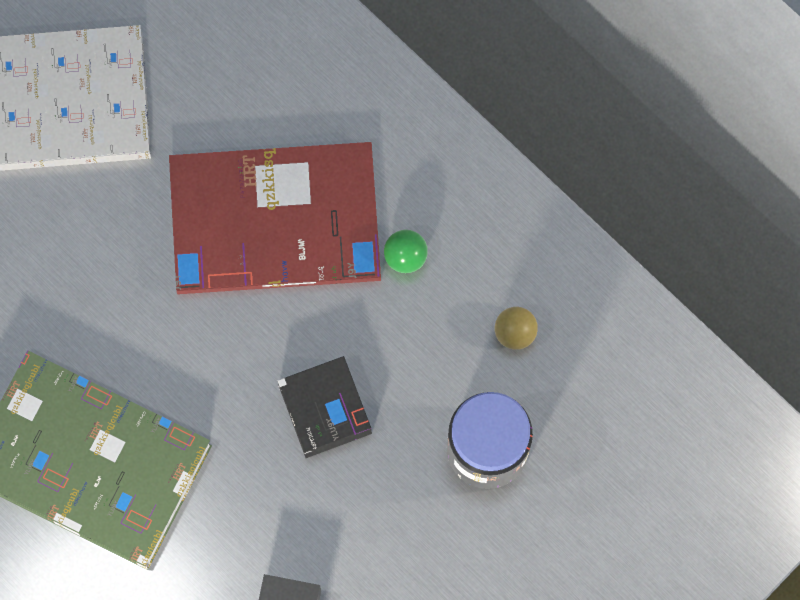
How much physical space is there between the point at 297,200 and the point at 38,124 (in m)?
0.27

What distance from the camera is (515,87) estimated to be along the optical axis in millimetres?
3688

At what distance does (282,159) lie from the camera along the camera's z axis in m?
3.03

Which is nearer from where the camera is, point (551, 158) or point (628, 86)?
point (628, 86)

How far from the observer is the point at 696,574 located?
295.9cm

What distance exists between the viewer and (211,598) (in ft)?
9.69

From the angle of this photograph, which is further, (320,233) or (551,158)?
(551,158)

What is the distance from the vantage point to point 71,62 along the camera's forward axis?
9.973 ft

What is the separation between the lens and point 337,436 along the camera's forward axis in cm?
295.1

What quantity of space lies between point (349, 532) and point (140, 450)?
0.22 meters

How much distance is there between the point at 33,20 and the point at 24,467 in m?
0.47

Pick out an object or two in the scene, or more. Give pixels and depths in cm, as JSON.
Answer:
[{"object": "jar", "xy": [489, 440], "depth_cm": 286.9}, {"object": "box", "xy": [324, 407], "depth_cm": 295.7}]

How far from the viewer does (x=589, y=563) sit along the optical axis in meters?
2.96

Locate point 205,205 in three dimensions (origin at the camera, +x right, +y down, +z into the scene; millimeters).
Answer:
(-195, -95, 3018)

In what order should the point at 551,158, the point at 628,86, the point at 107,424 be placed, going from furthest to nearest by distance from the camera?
the point at 551,158, the point at 628,86, the point at 107,424

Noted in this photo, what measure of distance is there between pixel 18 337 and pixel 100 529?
8.61 inches

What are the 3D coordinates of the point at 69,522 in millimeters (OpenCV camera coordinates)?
(-322, 217, 2935)

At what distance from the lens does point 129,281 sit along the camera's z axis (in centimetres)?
301.9
